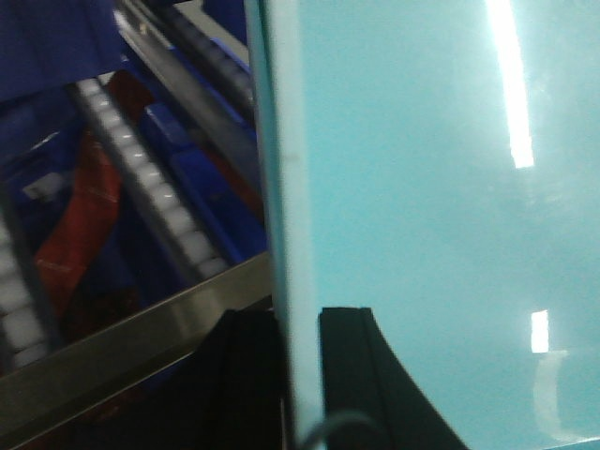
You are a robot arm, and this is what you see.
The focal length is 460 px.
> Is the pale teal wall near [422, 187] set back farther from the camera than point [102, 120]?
no
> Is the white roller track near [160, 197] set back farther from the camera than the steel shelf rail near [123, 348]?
yes
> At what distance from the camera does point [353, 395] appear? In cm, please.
7.8 centimetres, roughly.
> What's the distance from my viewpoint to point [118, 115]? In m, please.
Close to 0.610 metres.
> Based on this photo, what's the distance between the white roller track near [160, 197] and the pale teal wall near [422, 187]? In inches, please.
14.8 inches or so.
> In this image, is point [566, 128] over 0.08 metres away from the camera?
yes
